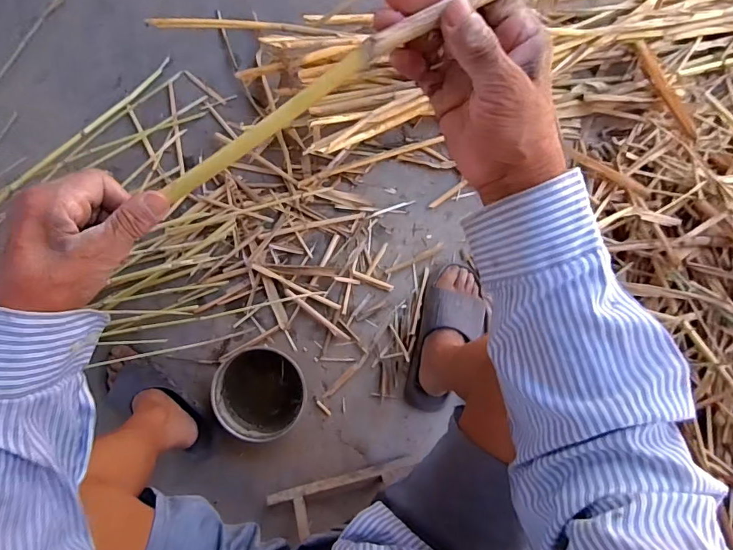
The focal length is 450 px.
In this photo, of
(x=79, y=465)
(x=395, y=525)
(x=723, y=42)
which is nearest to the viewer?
(x=79, y=465)

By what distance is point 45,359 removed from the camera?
0.273m

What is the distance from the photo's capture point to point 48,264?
0.267 meters

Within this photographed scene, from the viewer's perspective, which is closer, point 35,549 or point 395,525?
point 35,549

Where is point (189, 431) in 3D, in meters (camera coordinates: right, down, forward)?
(-0.308, 0.271, 0.736)

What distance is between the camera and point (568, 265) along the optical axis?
32.4cm

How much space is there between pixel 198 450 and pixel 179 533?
14.03 inches

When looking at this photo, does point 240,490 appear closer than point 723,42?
Yes

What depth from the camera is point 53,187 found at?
267 mm

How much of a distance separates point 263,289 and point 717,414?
0.803 meters

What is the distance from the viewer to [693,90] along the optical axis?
964 millimetres

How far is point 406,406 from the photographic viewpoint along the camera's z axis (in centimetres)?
84.6

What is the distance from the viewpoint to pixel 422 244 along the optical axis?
87.4 cm

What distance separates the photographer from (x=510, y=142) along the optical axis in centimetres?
30.3

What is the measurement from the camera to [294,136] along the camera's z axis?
2.750 feet

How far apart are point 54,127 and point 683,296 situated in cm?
117.8

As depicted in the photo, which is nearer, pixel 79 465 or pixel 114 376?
pixel 79 465

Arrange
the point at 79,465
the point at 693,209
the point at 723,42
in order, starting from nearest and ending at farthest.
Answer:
the point at 79,465 → the point at 693,209 → the point at 723,42

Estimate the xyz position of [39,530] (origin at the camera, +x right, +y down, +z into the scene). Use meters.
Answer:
(-0.220, 0.172, 0.272)

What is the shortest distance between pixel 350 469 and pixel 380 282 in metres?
0.357

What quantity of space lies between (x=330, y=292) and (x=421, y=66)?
54.8cm

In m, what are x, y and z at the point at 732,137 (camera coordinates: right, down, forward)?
(0.674, -0.250, 0.942)

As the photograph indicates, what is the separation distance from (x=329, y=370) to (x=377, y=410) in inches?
4.64
